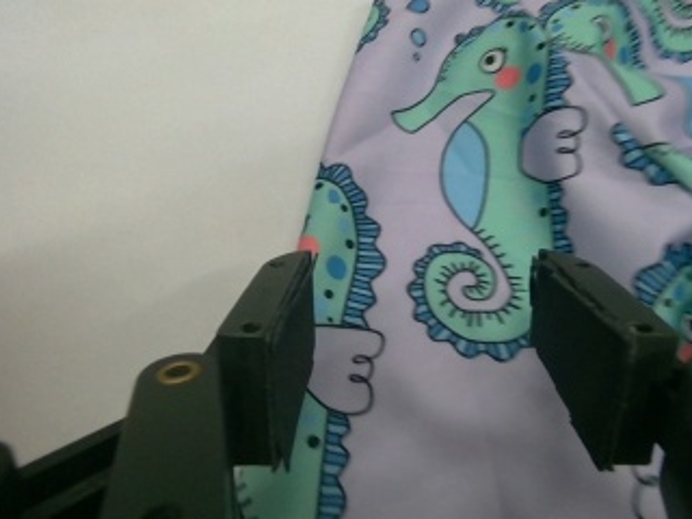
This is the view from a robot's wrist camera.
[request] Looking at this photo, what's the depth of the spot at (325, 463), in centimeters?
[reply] Roughly 9 centimeters.
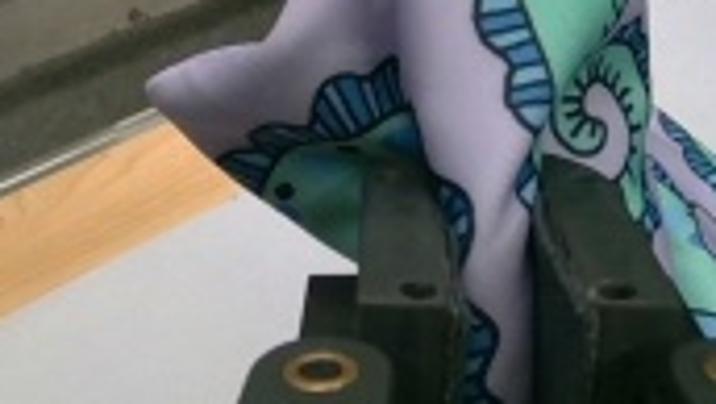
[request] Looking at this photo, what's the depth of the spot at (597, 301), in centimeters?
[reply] Roughly 8 centimeters.
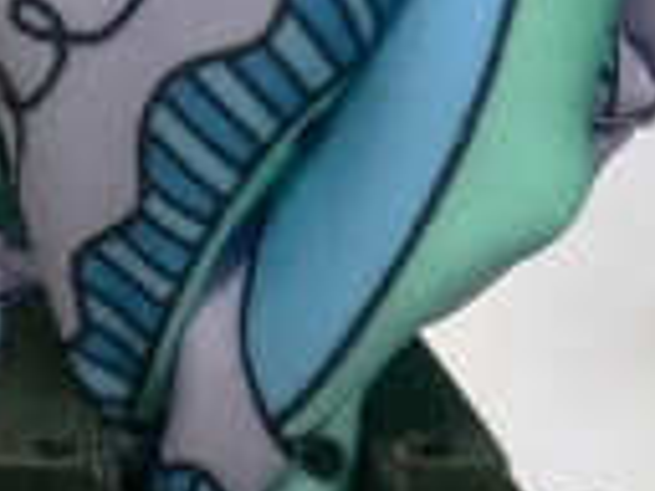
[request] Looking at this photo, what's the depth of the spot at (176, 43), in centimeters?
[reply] Roughly 8 centimeters.
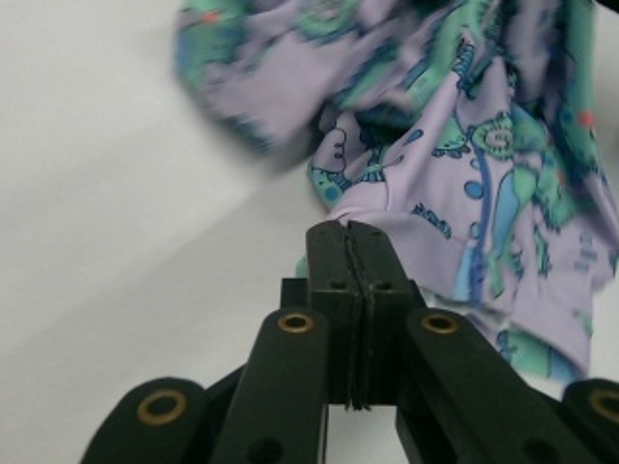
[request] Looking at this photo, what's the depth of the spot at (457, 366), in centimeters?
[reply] Roughly 6 centimeters.
